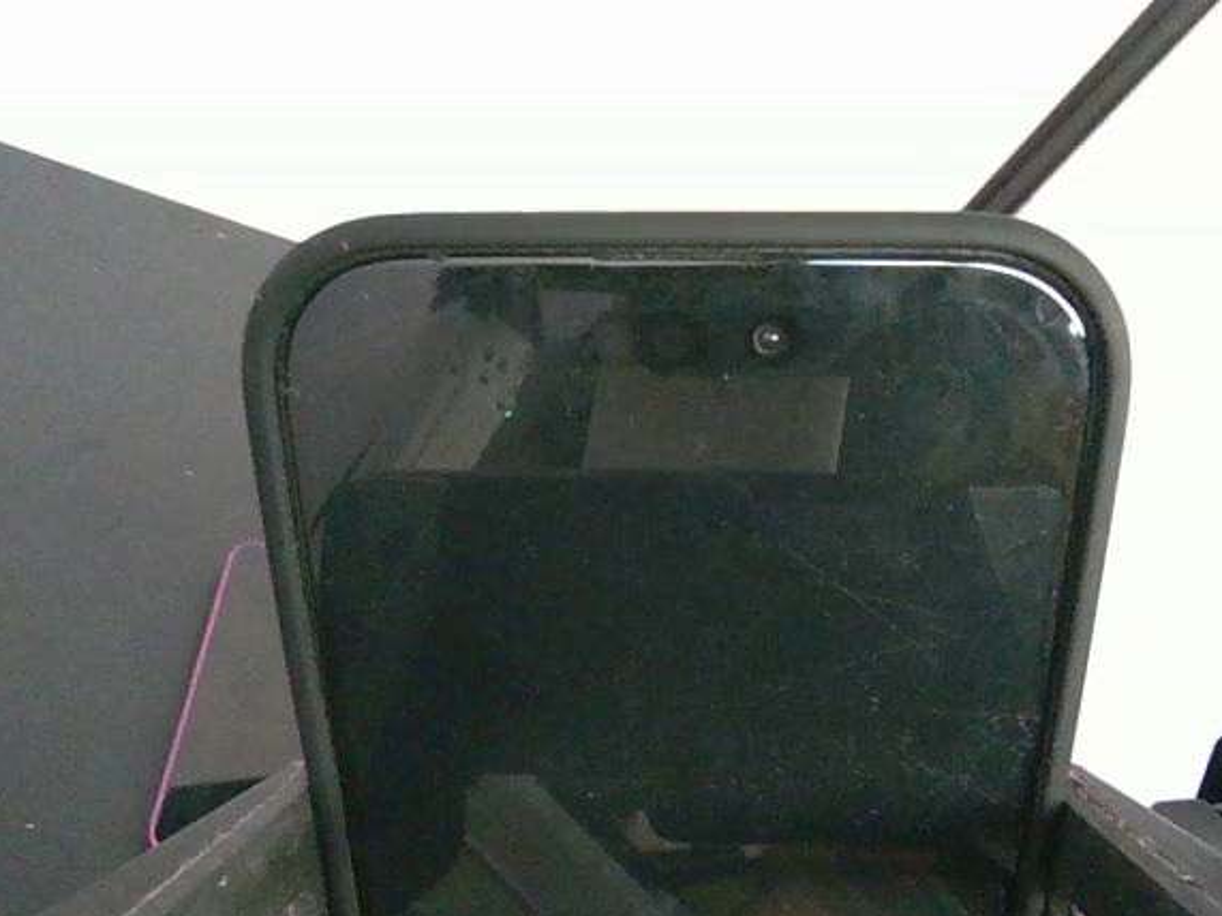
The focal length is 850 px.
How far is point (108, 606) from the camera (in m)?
0.332
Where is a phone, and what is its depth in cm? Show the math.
Position in the image: (688, 529)
Endpoints: (284, 621), (1091, 618)
Span in pixels = sqrt((1091 - 284)^2 + (621 - 618)^2) = 807 px
Real span: about 7.6 cm
Distance from the camera = focal length * real span / span in pixels = 850 * 7.6 / 807 = 8.0 cm
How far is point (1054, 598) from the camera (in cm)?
7.8
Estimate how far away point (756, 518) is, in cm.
7.6
